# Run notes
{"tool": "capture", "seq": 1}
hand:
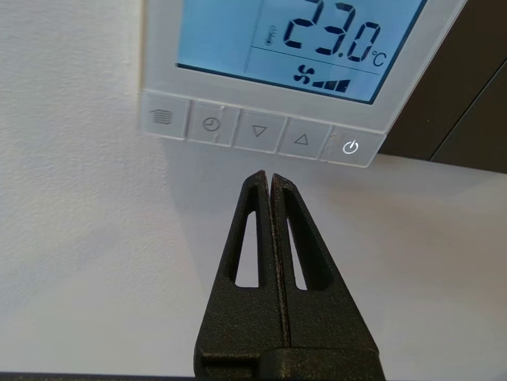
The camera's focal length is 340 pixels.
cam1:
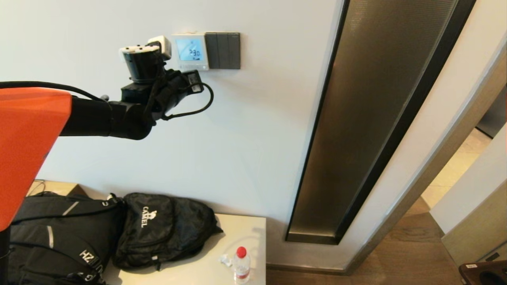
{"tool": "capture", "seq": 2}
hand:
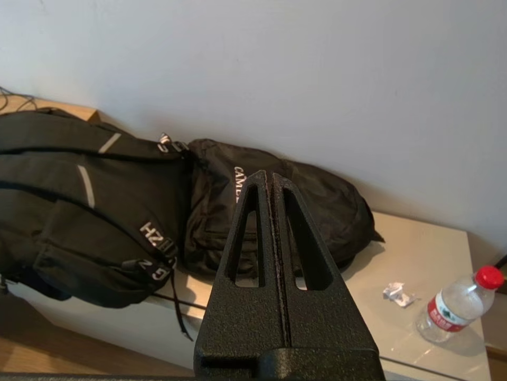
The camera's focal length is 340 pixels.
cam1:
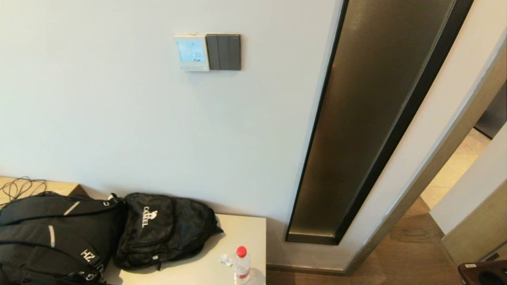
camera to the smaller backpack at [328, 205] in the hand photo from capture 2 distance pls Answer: 0.688m
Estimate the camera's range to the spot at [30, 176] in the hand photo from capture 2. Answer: 0.516m
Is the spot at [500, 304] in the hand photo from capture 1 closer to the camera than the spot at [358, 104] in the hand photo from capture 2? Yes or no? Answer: yes
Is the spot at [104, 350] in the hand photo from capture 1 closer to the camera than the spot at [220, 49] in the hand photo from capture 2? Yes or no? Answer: yes
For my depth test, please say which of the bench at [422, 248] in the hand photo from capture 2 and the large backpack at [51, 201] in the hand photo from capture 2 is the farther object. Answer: the bench
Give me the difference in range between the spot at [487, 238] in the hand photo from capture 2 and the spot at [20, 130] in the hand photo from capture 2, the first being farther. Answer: 0.216m
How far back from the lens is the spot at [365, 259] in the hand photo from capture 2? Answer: 0.723m
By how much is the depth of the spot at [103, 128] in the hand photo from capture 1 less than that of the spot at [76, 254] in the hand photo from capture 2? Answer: 0.382m
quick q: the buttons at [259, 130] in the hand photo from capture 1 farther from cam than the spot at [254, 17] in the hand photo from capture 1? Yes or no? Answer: yes
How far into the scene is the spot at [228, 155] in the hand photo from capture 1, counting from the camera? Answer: 0.139m
